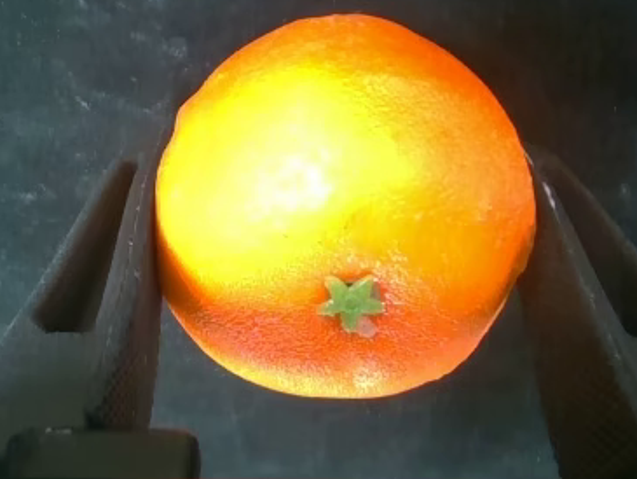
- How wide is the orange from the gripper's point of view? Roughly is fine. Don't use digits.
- Sixty-five millimetres
